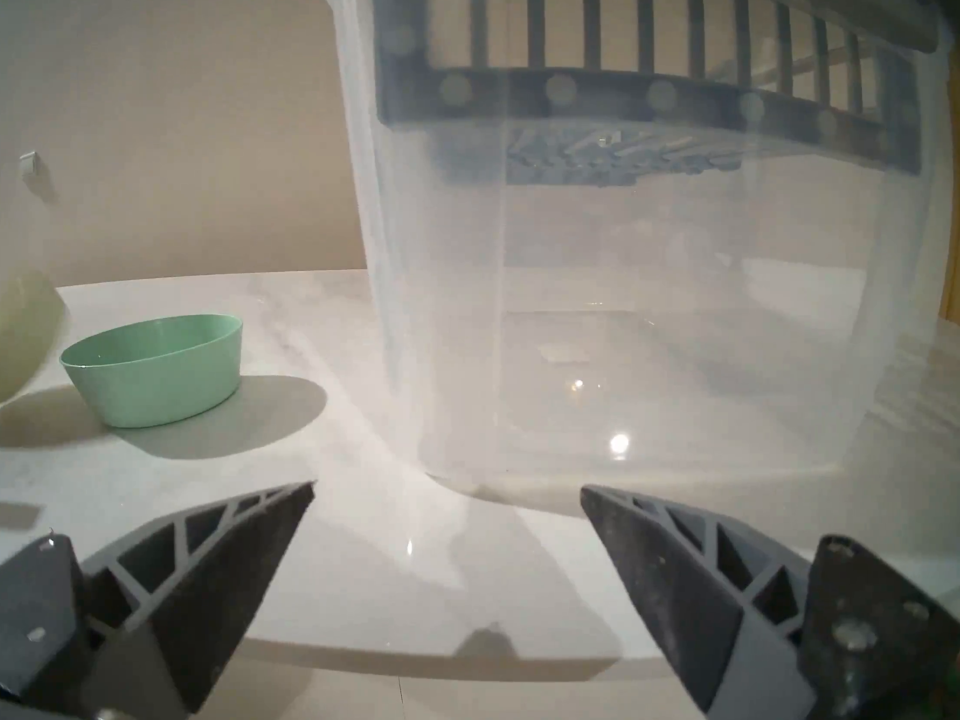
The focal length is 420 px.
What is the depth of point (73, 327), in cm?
50.9
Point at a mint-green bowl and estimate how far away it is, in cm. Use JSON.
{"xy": [163, 369], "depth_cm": 22.3}
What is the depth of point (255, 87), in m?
1.004
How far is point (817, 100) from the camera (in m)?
0.118
